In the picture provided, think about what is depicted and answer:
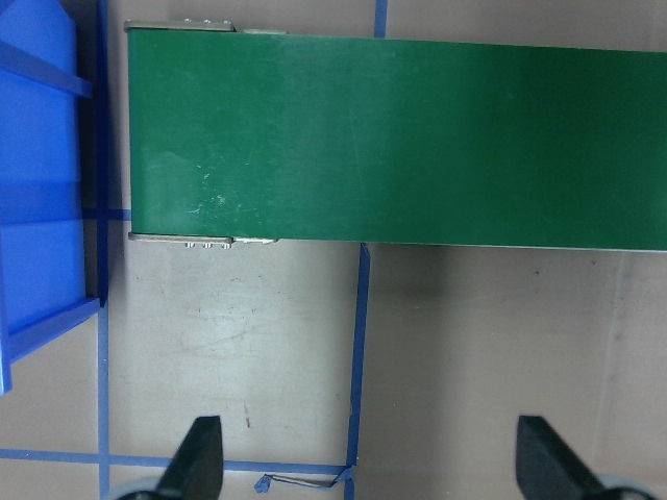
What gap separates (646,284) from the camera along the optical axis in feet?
1.485

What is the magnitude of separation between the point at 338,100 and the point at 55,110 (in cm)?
22.4

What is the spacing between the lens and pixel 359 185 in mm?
368

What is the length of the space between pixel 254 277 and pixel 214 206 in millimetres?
100

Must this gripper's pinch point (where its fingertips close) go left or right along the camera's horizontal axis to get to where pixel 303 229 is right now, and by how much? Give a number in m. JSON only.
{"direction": "left", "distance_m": 0.037}

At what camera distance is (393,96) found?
36.0 centimetres

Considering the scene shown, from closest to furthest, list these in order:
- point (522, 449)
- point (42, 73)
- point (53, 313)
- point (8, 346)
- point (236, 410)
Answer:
point (522, 449), point (8, 346), point (42, 73), point (53, 313), point (236, 410)

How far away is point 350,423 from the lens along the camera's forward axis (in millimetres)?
467

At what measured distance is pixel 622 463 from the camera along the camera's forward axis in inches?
18.76

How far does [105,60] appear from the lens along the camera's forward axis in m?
0.418

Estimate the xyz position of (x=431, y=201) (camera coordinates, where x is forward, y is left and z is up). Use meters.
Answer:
(0.370, -0.073, 0.039)

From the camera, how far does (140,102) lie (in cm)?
35.7

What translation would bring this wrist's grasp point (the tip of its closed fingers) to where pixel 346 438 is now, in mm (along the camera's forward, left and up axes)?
(309, 2, -123)

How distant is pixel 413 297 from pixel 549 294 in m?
0.128

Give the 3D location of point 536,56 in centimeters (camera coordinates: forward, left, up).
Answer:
(35.7, -14.8, 14.5)

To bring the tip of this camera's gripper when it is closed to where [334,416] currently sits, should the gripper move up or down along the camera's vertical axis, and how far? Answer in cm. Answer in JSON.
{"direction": "down", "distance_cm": 10.1}

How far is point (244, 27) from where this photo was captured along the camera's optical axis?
1.367ft

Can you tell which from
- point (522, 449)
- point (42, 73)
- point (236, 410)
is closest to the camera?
point (522, 449)

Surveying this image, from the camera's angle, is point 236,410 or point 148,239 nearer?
point 148,239

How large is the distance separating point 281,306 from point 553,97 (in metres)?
0.286

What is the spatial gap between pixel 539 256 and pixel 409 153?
175 millimetres

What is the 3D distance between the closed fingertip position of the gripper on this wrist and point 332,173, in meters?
0.238

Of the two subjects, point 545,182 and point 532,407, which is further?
point 532,407

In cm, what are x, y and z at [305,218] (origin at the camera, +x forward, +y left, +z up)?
(37.0, 2.3, 2.6)

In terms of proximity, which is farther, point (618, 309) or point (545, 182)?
point (618, 309)

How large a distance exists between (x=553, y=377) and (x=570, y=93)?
26.3 cm

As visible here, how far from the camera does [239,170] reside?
365 millimetres
